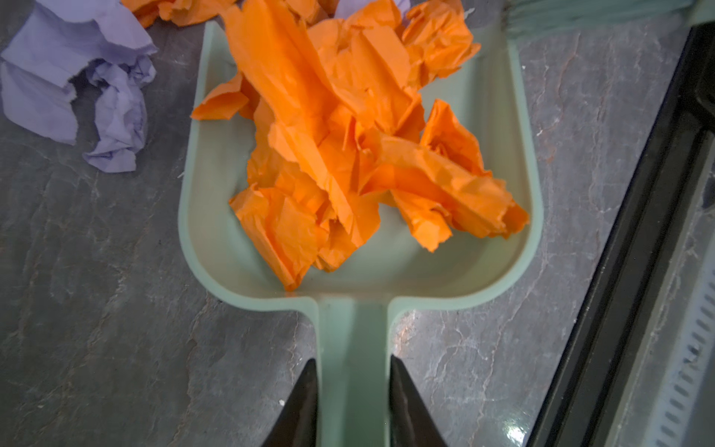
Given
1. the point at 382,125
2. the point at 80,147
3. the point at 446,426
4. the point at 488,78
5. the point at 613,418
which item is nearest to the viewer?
the point at 382,125

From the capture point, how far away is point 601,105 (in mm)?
208

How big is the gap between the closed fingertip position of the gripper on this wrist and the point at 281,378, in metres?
0.09

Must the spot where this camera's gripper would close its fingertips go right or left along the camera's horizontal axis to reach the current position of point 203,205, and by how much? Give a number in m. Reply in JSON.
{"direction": "left", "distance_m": 0.065}

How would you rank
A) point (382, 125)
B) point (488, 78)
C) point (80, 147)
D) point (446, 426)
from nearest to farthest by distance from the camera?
1. point (382, 125)
2. point (488, 78)
3. point (80, 147)
4. point (446, 426)

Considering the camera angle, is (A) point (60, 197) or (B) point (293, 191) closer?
(B) point (293, 191)

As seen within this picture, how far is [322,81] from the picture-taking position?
94 mm

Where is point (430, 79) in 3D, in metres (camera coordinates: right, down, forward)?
(0.033, -0.061, 0.111)

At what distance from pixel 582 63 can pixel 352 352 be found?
279 millimetres

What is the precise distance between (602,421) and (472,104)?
24.9cm

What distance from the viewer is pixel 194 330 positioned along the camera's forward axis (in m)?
0.15

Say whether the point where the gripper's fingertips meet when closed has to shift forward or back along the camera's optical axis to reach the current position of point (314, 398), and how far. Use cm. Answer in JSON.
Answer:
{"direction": "back", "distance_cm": 1.9}

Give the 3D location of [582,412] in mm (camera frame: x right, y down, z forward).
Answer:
(175, 133, 191)

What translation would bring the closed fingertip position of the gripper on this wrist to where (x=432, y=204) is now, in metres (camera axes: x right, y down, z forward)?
(0.030, -0.059, 0.000)

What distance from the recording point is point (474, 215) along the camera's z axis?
9.0 centimetres

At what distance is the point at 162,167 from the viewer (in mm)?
150

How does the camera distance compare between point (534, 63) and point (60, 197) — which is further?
point (534, 63)

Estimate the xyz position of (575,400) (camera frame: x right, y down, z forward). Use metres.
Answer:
(0.169, 0.124, 0.191)

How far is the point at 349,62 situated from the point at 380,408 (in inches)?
4.64

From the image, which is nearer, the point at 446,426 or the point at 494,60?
the point at 494,60

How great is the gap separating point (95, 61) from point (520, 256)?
8.61 inches

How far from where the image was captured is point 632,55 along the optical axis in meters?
0.22

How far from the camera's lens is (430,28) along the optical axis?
0.10m

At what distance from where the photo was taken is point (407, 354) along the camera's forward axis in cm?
17.1

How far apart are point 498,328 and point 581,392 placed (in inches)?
3.35

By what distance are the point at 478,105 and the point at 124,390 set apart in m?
0.24

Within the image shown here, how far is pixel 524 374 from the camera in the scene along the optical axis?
186 millimetres
